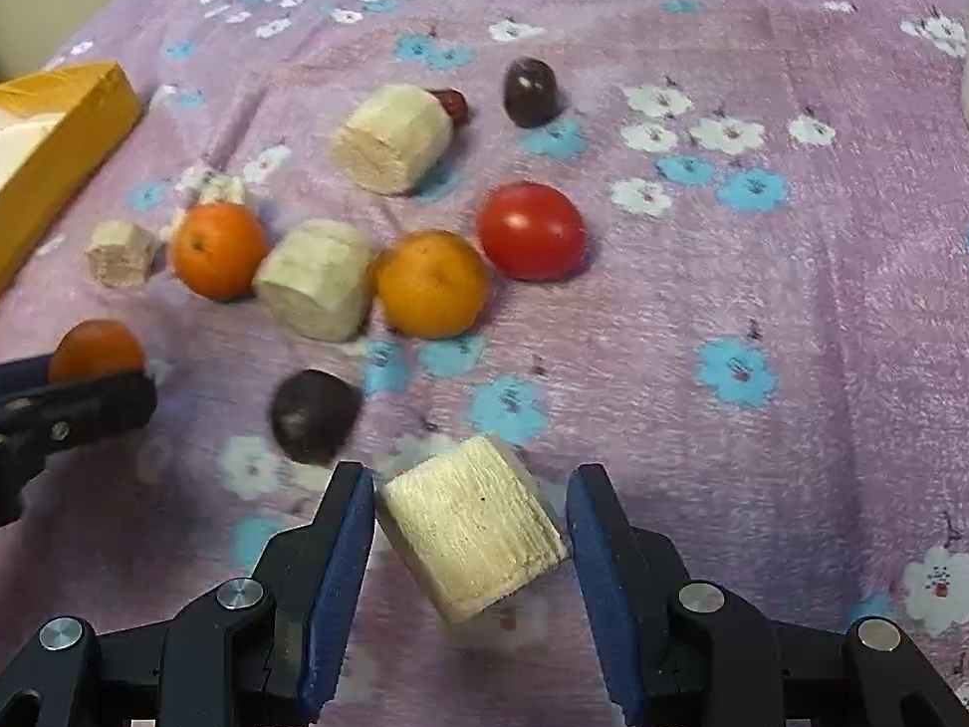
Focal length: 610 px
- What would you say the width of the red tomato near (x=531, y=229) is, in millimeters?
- 31 mm
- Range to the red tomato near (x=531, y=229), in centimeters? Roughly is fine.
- 17 cm
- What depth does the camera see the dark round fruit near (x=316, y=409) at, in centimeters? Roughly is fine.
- 16 cm
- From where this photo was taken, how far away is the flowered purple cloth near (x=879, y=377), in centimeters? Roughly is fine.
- 14 cm
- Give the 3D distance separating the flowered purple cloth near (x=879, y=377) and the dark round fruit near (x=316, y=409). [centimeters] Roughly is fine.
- 16 cm
